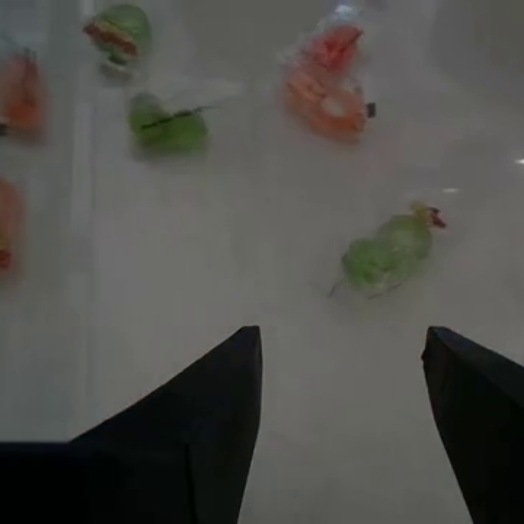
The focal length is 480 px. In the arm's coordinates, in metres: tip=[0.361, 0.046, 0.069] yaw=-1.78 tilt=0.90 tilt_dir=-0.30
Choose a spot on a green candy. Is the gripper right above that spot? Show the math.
Green candy: pixel (387, 251)
Going straight down, the gripper lands at: (306, 422)
Gap right in the image ≈ 0.035 m
Gap up in the image ≈ 0.074 m
Image right, in the arm's axes = (cos(yaw), sin(yaw)) = (cos(-1.78), sin(-1.78)) = (-0.208, -0.978)
Image up, in the arm's axes = (-sin(yaw), cos(yaw)) = (0.978, -0.208)
Move = gap right × image right + gap up × image up = 0.035 × (-0.208, -0.978) + 0.074 × (0.978, -0.208) = (0.065, -0.050) m
Target = tip + move = (0.361, 0.046) + (0.065, -0.050) = (0.426, -0.004) m
Length of the move = √(0.065² + (-0.050)²) = 0.082 m
Lined up (within 0.02 m)? 0.082 ≥ 0.02, so no
